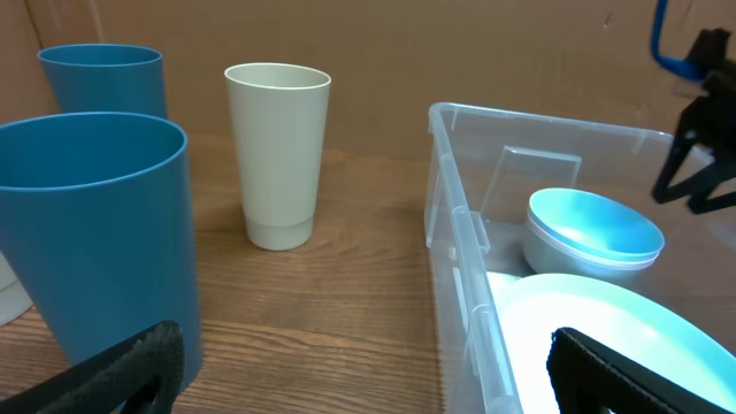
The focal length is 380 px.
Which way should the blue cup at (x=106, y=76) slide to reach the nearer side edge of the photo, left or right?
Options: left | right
left
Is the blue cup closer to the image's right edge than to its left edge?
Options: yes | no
no
